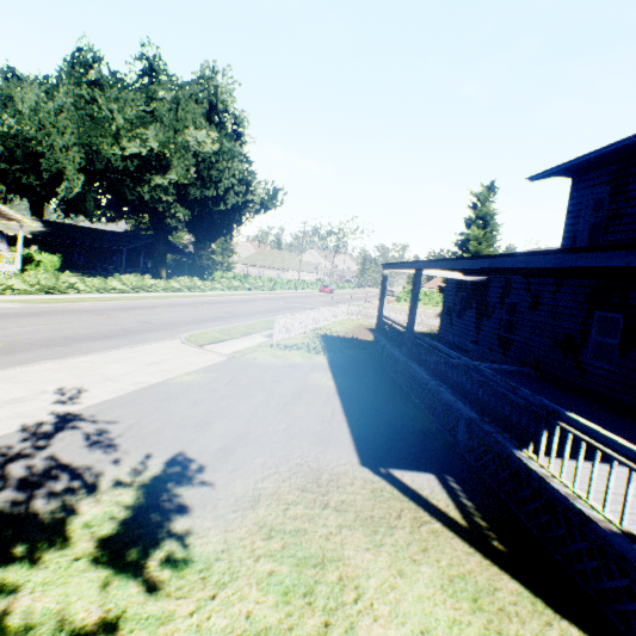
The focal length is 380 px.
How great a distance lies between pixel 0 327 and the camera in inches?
556

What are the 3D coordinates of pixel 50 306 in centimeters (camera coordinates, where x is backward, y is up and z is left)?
(-1992, 66, 1428)

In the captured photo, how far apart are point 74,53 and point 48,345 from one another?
34.3 m

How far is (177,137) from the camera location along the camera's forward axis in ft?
108

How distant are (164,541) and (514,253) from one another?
7.19m

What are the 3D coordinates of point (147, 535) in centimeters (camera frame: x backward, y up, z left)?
(-497, -275, 218)

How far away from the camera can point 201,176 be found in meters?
35.2

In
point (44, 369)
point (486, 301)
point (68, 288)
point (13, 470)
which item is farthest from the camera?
point (68, 288)

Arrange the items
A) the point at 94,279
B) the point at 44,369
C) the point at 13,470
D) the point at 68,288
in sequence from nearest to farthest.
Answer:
the point at 13,470, the point at 44,369, the point at 68,288, the point at 94,279

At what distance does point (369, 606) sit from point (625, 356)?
10.2 m

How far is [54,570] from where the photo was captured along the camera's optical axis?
4.25 metres

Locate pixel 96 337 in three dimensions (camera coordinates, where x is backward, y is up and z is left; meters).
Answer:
(-14.62, -0.72, 8.63)

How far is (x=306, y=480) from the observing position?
22.3ft

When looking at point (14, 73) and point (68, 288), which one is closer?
point (68, 288)

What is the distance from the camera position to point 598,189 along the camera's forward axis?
12.1 meters

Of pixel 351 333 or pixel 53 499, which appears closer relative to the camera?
pixel 53 499

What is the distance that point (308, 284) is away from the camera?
71.5m

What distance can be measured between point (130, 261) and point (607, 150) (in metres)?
53.3

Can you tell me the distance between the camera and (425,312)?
45391 millimetres

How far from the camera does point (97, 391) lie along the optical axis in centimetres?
926

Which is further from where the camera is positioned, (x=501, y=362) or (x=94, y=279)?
(x=94, y=279)

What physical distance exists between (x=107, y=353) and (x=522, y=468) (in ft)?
39.4

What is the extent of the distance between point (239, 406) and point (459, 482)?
5.23 metres
